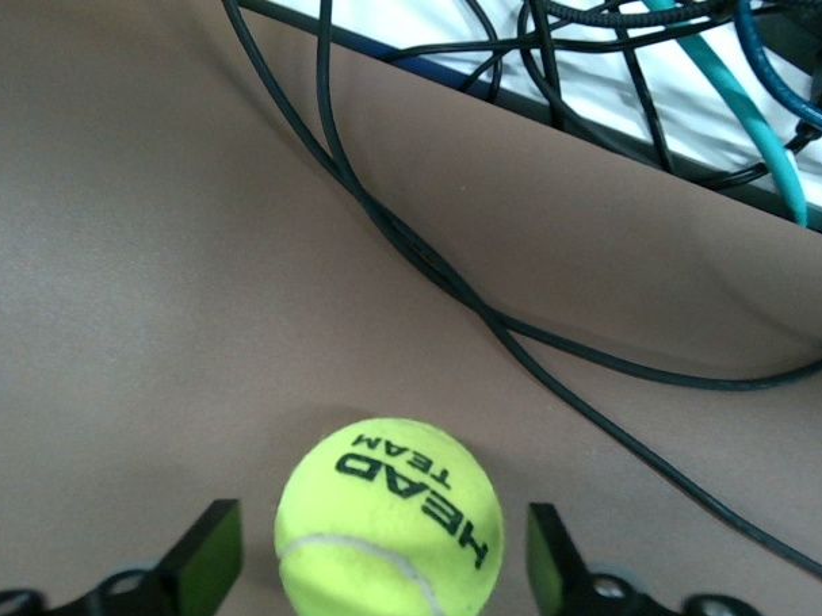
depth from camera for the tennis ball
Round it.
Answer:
Approx. 13 cm.
